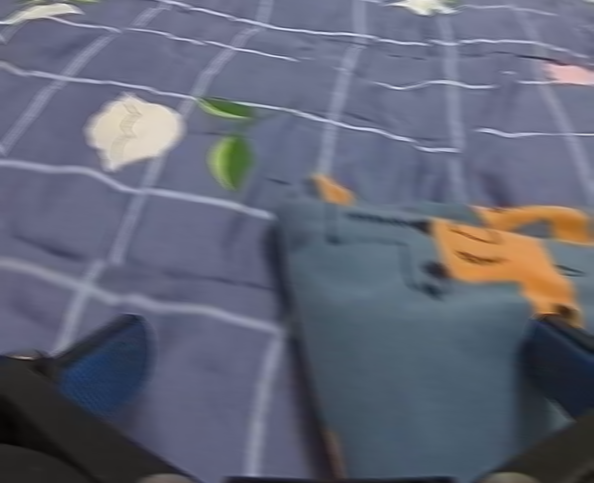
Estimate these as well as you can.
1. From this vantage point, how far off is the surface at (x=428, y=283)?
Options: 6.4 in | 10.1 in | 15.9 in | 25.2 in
6.4 in
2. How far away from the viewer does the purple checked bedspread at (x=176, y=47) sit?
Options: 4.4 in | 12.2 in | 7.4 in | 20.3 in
12.2 in
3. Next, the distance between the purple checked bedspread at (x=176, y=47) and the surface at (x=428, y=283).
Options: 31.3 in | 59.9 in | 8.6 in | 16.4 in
8.6 in
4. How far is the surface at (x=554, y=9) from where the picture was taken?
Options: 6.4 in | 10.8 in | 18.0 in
18.0 in
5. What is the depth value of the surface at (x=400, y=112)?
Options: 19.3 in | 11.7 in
11.7 in
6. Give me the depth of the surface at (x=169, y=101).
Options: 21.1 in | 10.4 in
10.4 in
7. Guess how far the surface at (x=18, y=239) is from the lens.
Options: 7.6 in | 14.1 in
7.6 in
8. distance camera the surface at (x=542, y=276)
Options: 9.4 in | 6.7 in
6.7 in
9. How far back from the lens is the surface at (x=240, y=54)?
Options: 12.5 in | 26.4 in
12.5 in
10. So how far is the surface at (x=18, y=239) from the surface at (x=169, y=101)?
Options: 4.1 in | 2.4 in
4.1 in
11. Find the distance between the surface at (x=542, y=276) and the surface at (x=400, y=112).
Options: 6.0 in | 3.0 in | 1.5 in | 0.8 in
6.0 in
